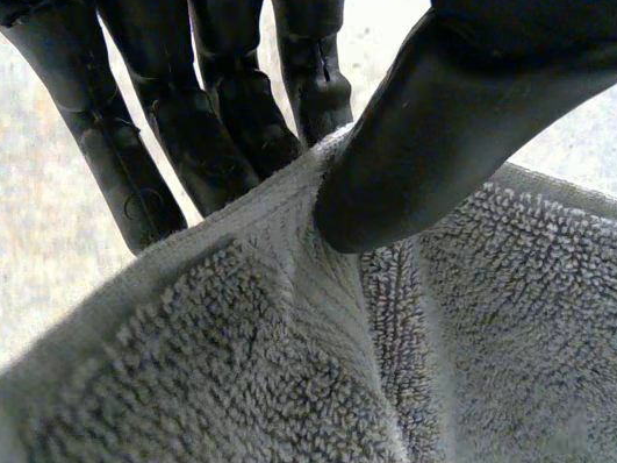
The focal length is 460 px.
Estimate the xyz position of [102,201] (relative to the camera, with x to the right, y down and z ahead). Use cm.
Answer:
(-28.0, -4.0, 61.1)

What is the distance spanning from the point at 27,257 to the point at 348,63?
56.4cm

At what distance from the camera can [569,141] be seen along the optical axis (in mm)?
998

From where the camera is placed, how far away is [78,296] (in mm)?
599

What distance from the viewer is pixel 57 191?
1.926 feet

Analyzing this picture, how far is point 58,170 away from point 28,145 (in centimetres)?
4.5

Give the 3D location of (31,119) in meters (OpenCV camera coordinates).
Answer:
(-0.355, -0.144, 0.574)

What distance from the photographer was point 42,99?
57.9 cm

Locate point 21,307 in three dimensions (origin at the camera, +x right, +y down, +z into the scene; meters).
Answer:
(-0.373, 0.099, 0.571)

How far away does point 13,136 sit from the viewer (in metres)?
0.57

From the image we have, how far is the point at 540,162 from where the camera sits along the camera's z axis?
964mm

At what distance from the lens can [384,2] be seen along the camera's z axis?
2.601 feet

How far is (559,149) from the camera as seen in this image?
0.98 m

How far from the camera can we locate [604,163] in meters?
1.05
